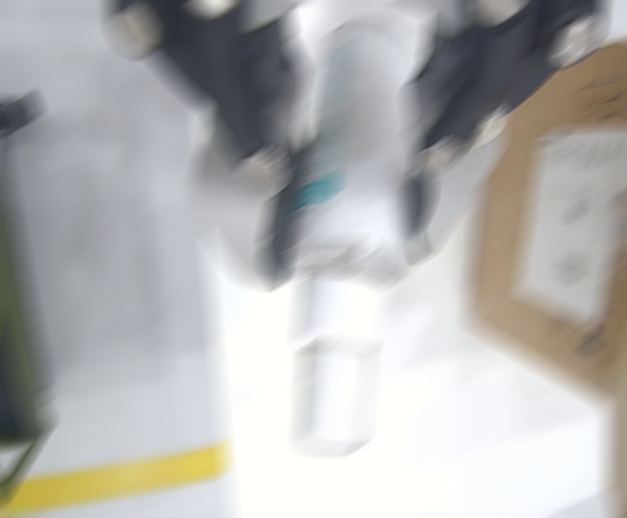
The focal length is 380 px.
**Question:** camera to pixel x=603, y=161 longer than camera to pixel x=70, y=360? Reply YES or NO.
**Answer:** NO

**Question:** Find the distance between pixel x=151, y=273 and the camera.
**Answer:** about 883 mm

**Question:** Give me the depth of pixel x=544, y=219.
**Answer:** about 280 mm

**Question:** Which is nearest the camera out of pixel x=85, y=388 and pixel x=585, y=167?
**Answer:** pixel x=585, y=167

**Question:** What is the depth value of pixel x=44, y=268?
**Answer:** about 832 mm

